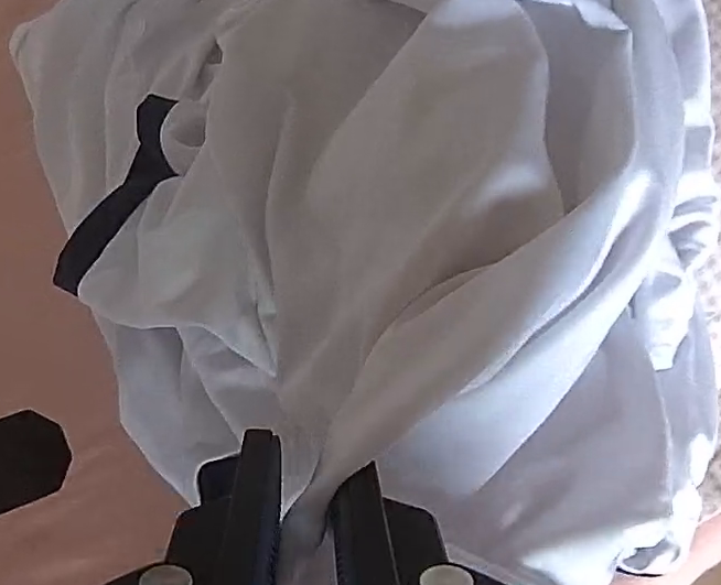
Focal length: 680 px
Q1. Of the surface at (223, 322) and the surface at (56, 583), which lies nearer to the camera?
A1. I'd say the surface at (223, 322).

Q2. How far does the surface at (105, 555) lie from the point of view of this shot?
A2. I'd estimate 25.9 cm.

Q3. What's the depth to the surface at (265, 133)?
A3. It's about 18.9 cm away.

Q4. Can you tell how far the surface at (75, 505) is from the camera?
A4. 27.3 cm, roughly.

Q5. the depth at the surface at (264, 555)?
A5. Estimated at 8.4 cm.

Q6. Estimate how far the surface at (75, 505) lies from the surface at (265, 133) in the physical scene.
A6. approx 19.1 cm

